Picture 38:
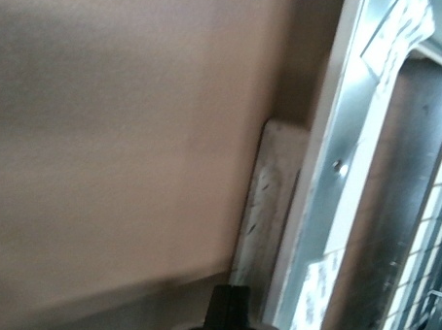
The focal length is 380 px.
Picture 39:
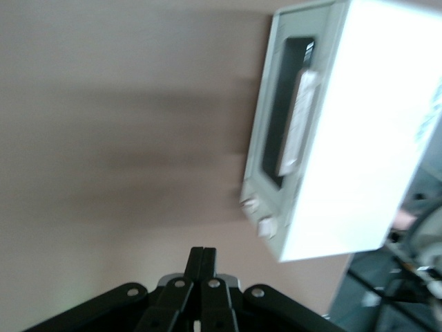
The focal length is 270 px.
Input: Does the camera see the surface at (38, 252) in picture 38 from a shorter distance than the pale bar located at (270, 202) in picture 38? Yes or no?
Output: Yes.
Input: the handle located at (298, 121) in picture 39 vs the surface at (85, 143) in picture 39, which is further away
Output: surface at (85, 143) in picture 39
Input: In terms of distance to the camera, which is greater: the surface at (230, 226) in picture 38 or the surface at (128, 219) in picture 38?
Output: surface at (230, 226) in picture 38
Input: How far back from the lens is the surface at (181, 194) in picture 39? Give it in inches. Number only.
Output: 21.3
